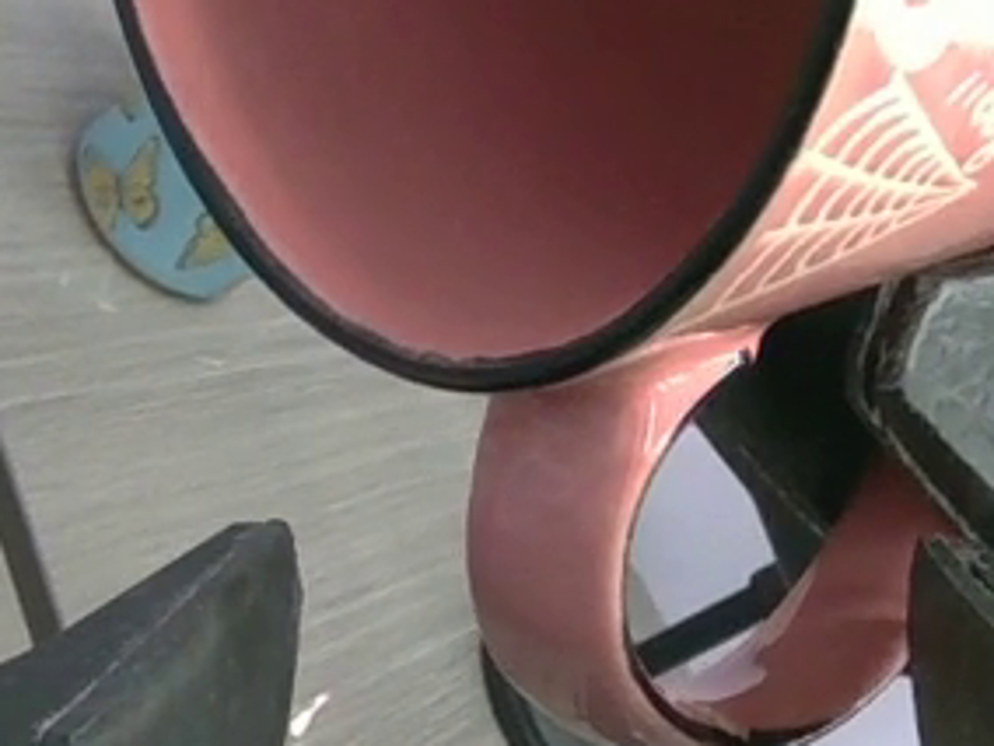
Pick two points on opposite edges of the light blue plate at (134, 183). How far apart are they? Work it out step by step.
Actual span ~ 7.8 cm
Edge pixels: (93, 121), (203, 300)
Span in pixels = sqrt((203 - 93)**2 + (300 - 121)**2) = 210 px
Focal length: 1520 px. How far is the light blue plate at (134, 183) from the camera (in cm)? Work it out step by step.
Depth = focal length * actual span / span in pixels = 1520 * 7.8 / 210 = 56.5 cm
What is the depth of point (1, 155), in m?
0.55
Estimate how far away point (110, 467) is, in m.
0.52
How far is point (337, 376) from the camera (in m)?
0.66
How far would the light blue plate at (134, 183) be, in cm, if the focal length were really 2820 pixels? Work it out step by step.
Depth = focal length * actual span / span in pixels = 2820 * 7.8 / 210 = 104.7 cm
